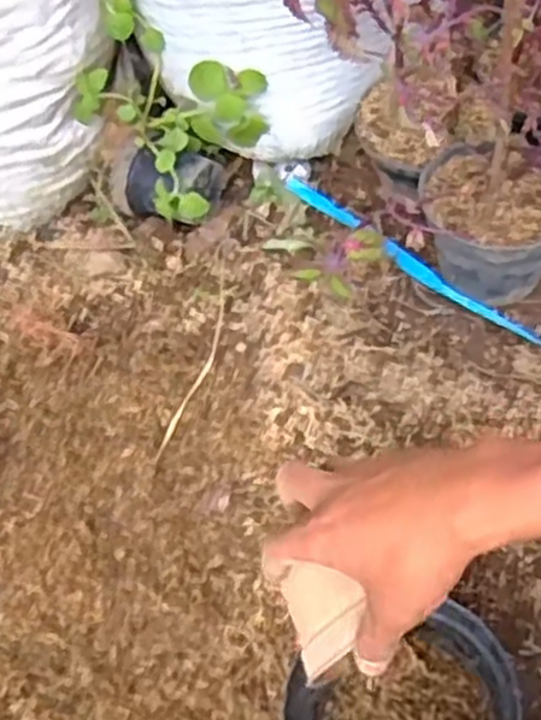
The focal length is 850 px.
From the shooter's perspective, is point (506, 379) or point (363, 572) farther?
point (506, 379)

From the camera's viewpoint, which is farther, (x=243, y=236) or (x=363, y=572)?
(x=243, y=236)

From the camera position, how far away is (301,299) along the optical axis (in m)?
0.850

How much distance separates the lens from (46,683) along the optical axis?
2.153ft

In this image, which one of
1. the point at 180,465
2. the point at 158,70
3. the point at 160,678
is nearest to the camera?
the point at 160,678

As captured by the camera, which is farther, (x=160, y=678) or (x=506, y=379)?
(x=506, y=379)

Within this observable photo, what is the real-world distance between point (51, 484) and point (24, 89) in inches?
14.77

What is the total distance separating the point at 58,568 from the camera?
68.4cm

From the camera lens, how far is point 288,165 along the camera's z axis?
94.5 cm

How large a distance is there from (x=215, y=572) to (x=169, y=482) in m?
0.089

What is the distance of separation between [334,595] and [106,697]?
0.252m

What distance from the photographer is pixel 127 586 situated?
2.277 ft

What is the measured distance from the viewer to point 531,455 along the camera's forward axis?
1.272ft

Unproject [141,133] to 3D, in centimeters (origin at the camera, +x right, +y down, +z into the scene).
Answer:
(-13.1, -23.8, 89.1)

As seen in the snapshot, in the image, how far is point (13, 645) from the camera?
25.84 inches

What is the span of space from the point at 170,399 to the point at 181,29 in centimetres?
36.4

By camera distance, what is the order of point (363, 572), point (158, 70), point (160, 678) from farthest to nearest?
point (158, 70), point (160, 678), point (363, 572)

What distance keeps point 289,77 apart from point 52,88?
230 mm

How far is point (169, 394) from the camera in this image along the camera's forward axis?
80.9 cm

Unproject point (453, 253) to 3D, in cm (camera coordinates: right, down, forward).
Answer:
(16.8, -9.8, 75.7)

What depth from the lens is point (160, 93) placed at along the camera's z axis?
928 mm

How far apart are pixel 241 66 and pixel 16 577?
1.679ft

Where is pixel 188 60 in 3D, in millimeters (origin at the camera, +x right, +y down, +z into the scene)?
(-82, -305, 859)
